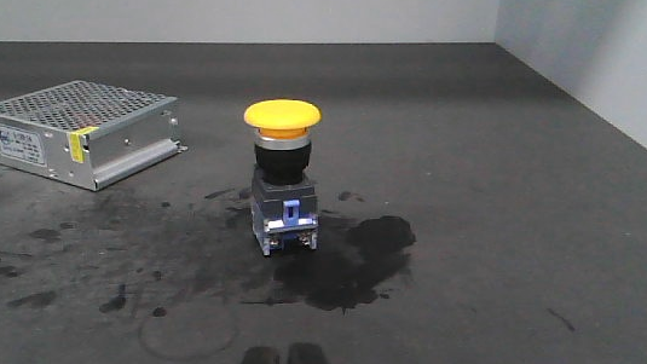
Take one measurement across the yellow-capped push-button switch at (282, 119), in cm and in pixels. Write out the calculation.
Real size ≈ 3.8 cm
Endpoints: (244, 119), (319, 119)
Size in pixels = 319 - 244 = 75 px
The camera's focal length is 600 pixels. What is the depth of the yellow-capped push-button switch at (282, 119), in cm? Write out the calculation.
Distance from the camera = focal length * real size / size in pixels = 600 * 3.8 / 75 = 30.4 cm
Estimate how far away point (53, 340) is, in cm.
26.5
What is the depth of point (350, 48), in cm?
82.3
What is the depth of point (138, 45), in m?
0.849
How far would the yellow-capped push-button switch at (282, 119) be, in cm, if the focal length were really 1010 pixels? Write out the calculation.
Distance from the camera = focal length * real size / size in pixels = 1010 * 3.8 / 75 = 51.2 cm
